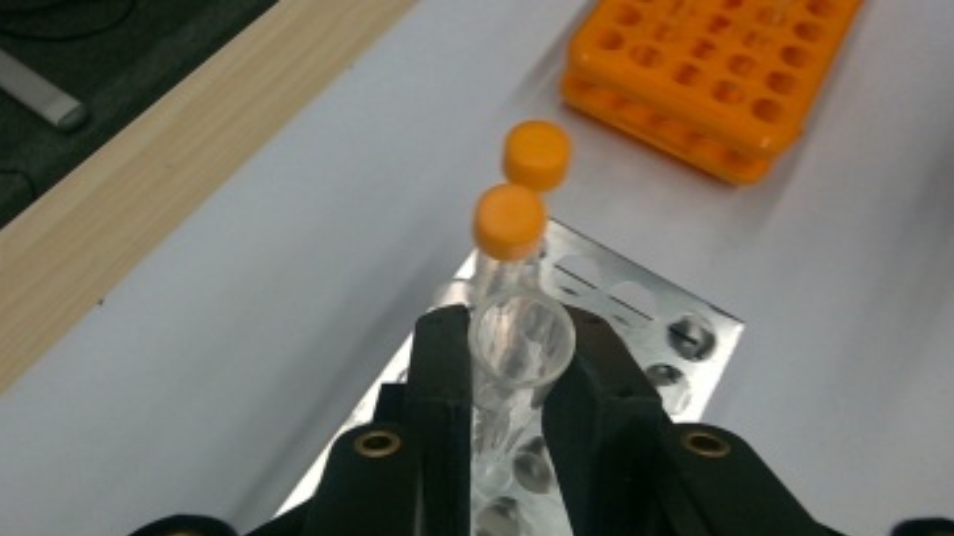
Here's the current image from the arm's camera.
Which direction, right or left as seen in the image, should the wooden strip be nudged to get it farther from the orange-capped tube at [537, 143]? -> left
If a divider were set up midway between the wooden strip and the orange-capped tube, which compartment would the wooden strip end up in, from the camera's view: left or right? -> left
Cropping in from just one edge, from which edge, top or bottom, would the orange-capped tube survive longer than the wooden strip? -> bottom
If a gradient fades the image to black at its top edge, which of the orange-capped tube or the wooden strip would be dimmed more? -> the orange-capped tube
